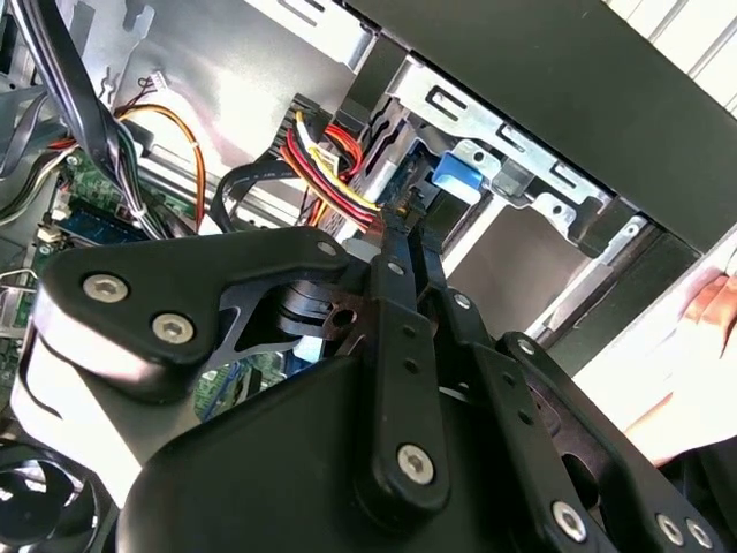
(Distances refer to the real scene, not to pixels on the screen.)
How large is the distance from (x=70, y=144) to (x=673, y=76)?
0.29 meters

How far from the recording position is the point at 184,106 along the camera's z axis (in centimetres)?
28.5

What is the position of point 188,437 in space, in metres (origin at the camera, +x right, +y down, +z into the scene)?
(-0.024, 0.022, 0.062)

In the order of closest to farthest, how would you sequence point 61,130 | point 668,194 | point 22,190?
point 668,194 → point 61,130 → point 22,190

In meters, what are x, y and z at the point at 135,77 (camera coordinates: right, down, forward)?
(-0.139, -0.118, 0.273)

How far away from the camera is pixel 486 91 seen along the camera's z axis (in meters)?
0.12

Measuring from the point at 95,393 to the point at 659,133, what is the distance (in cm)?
15.4

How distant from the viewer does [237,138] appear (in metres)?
0.30

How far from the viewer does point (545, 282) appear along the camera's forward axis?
0.686 feet

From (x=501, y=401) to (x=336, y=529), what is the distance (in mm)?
40

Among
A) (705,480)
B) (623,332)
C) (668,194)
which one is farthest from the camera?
(705,480)

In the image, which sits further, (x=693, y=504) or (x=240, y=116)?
(x=693, y=504)

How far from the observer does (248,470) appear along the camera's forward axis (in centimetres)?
6.0

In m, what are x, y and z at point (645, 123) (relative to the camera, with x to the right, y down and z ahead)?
(0.081, -0.043, 0.131)

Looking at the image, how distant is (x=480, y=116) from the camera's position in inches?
5.21

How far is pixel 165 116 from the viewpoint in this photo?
0.931 feet

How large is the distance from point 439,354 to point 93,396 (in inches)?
2.89

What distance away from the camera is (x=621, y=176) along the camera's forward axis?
0.14 meters

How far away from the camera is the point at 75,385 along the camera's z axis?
2.72 inches

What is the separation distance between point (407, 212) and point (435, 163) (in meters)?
0.02

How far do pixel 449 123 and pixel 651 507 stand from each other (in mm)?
104

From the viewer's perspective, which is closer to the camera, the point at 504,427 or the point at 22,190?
the point at 504,427

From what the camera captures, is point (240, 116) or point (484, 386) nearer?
point (484, 386)
